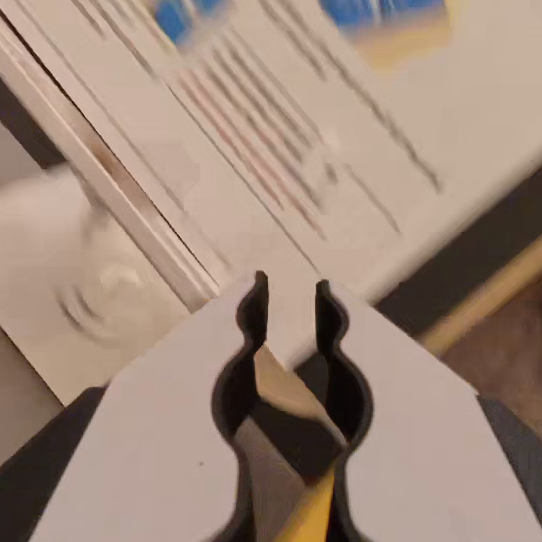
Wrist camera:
Question: I want to know how far the spot at pixel (x=199, y=447) is from the camera.
A. 8.1 centimeters
B. 14.1 centimeters
Answer: A

Question: How much distance separates the camera from the spot at pixel (x=260, y=96)?
A. 13.5 centimeters
B. 27.5 centimeters
C. 56.2 centimeters
Answer: B

Question: Along the viewing direction, how far away is the spot at pixel (x=134, y=451)?
A. 17.3 centimeters
B. 8.1 centimeters
Answer: B

Question: Find the depth of the spot at pixel (x=120, y=60).
A. 17.8 centimeters
B. 29.2 centimeters
Answer: B

